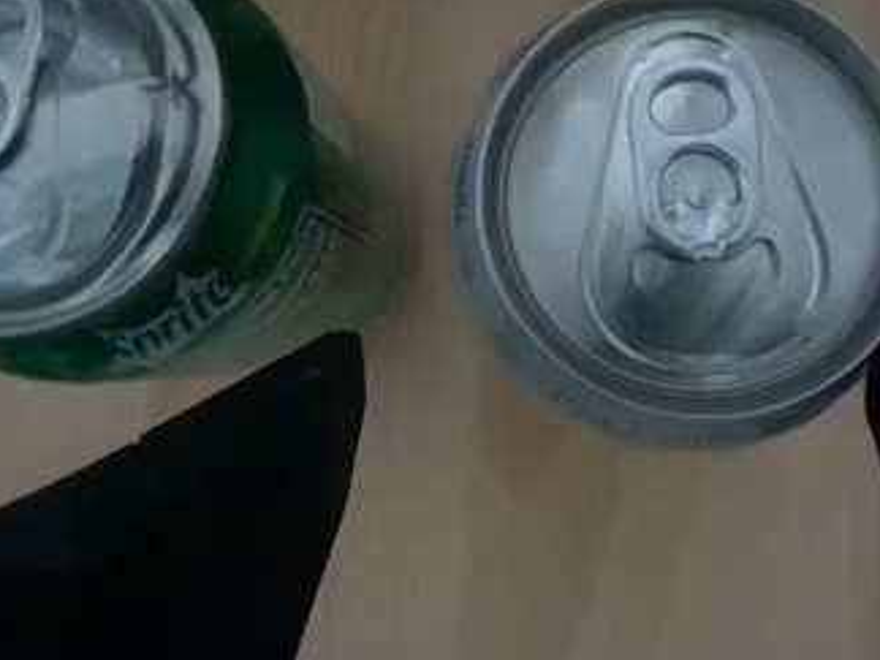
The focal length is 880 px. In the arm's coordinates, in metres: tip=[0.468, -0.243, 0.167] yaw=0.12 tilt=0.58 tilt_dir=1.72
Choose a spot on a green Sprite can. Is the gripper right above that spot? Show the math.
Green Sprite can: at (50, 164)
Spot straight below the gripper: (625, 378)
Offset right in the image ~ -0.069 m
Offset up in the image ~ 0.024 m
Image right, in the arm's axes = (cos(yaw), sin(yaw)) = (cos(0.12), sin(0.12)) = (0.993, 0.120)
Image up, in the arm's axes = (-sin(yaw), cos(yaw)) = (-0.120, 0.993)
Move = offset right * image right + offset up * image up = -0.069 * (0.993, 0.120) + 0.024 * (-0.120, 0.993) = (-0.071, 0.016) m
New position = tip + move = (0.468, -0.243) + (-0.071, 0.016) = (0.397, -0.227) m
Distance to move = sqrt((-0.071)**2 + 0.016**2) = 0.073 m
Lined up (within 0.02 m)? 0.073 >= 0.02, so no
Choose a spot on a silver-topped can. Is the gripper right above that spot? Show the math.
Silver-topped can: at (702, 205)
Spot straight below the gripper: (625, 378)
Offset right in the image ~ 0.008 m
Offset up in the image ~ 0.018 m
Image right, in the arm's axes = (cos(yaw), sin(yaw)) = (cos(0.12), sin(0.12)) = (0.993, 0.120)
Image up, in the arm's axes = (-sin(yaw), cos(yaw)) = (-0.120, 0.993)
Move = offset right * image right + offset up * image up = 0.008 * (0.993, 0.120) + 0.018 * (-0.120, 0.993) = (0.006, 0.019) m
New position = tip + move = (0.468, -0.243) + (0.006, 0.019) = (0.474, -0.224) m
Distance to move = sqrt(0.006**2 + 0.019**2) = 0.01992 m
Lined up (within 0.02 m)? 0.01992 < 0.02, so yes
